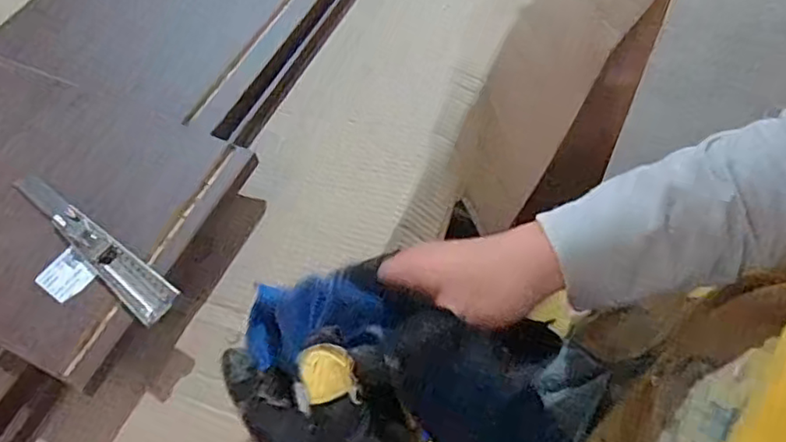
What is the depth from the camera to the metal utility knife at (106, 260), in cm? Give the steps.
Edge pixels: (14, 182), (166, 313)
Physical size across the view ~ 16.7 cm
Size in pixels = sqrt((166 - 14)**2 + (313 - 182)**2) = 201 px
Focal length ~ 620 px
Distance = focal length * physical size / size in pixels = 620 * 16.7 / 201 = 51.5 cm
